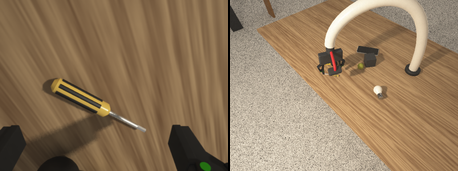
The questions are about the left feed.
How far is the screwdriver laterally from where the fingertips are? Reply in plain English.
The arm's lateral step to align the jaws with the screwdriver is 0.9 cm left.
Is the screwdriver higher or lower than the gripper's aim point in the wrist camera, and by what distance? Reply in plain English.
To line the gripper up with the screwdriver in its own frame, it must move 0.4 cm up.
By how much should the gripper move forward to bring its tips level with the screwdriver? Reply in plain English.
The along-axis distance from the fingertips to the screwdriver works out to 3.0 cm.
